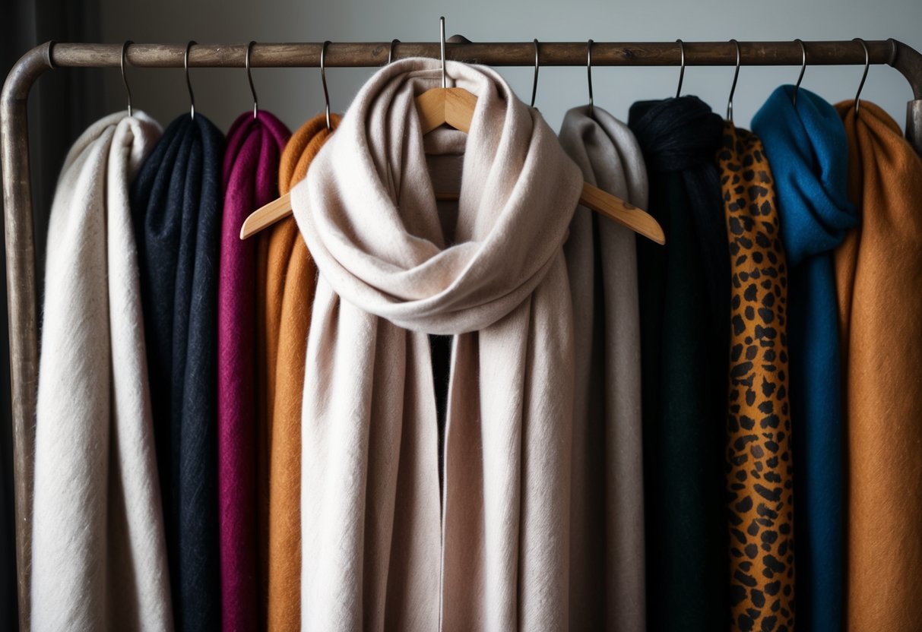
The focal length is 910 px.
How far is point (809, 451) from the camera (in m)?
0.958
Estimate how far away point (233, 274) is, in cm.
93.6
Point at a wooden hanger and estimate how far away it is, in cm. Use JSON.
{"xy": [461, 117], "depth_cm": 93.6}
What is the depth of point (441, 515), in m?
0.925
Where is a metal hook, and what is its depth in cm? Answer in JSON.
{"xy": [324, 82], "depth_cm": 96.5}
